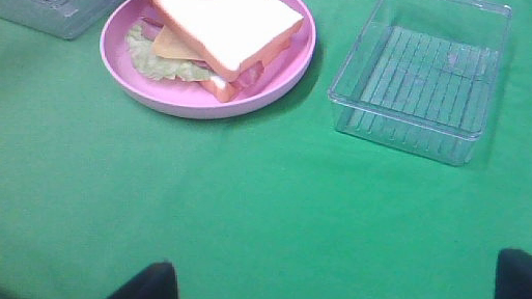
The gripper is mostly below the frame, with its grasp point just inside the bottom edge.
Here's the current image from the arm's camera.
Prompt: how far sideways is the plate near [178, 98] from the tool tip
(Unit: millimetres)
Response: left 131 mm

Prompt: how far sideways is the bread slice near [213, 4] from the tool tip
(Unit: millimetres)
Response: left 99 mm

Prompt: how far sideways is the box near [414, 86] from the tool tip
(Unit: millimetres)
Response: right 93 mm

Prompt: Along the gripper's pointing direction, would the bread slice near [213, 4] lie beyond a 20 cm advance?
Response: yes

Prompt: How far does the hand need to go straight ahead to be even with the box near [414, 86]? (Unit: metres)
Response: 0.399 m

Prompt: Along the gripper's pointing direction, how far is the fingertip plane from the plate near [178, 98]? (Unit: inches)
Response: 14.5 in

